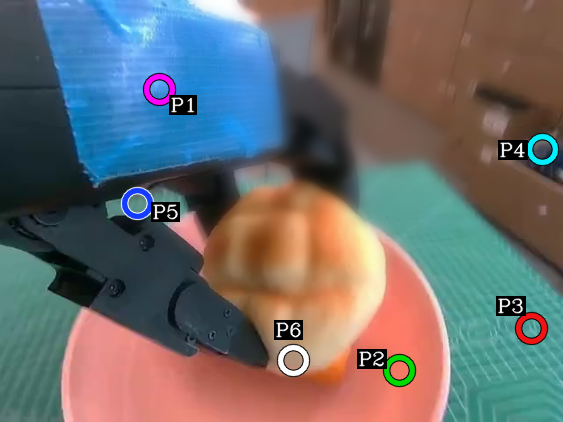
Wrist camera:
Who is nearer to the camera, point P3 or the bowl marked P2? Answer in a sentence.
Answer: In this photo, of point P3 and the bowl marked P2, the one closer to the camera is the bowl marked P2.
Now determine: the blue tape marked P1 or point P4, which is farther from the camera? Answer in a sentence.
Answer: Between the blue tape marked P1 and point P4, the one lying at greater depth is point P4.
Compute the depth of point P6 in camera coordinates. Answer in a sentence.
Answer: From where the picture was taken, point P6 is about 10.9cm away.
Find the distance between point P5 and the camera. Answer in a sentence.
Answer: From the viewpoint of this photo, point P5 is 43.7cm away.
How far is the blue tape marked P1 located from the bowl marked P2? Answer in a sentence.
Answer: The blue tape marked P1 and the bowl marked P2 are 19.1cm apart.
